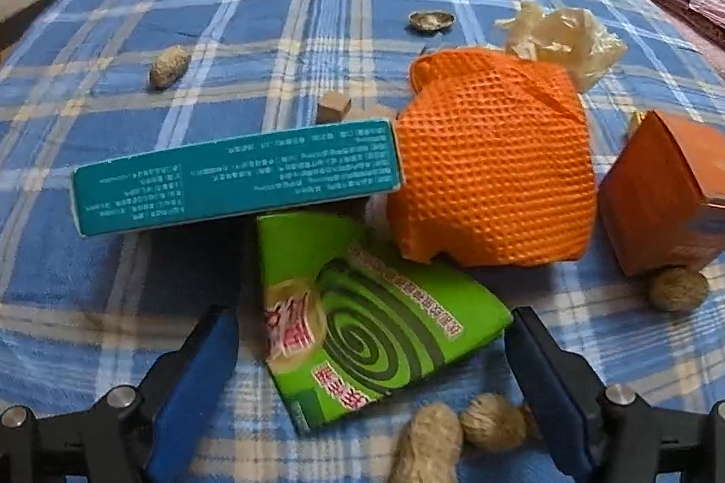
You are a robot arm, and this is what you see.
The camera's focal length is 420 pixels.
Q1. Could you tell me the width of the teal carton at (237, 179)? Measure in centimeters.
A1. around 1.9 centimeters

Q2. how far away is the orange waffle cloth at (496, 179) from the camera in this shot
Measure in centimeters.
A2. around 11.6 centimeters

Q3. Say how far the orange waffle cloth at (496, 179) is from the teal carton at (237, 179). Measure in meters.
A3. around 0.070 meters

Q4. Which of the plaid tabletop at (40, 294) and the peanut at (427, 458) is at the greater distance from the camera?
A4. the plaid tabletop

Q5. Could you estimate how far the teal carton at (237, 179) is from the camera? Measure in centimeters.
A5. around 9.9 centimeters

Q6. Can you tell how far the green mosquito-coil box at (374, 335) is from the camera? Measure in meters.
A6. around 0.112 meters

